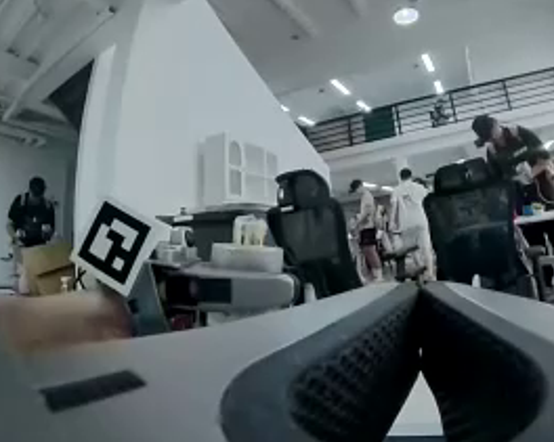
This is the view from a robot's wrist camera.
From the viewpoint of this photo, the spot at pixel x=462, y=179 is 1.55 metres away.
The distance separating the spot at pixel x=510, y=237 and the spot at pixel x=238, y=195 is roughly 2.51 metres.
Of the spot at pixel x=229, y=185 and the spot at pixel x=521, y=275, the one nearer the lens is the spot at pixel x=521, y=275.
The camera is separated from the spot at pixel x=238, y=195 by 3.29 metres.
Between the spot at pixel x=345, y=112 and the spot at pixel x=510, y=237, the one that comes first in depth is the spot at pixel x=510, y=237.
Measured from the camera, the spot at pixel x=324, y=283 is 1.47 metres away.
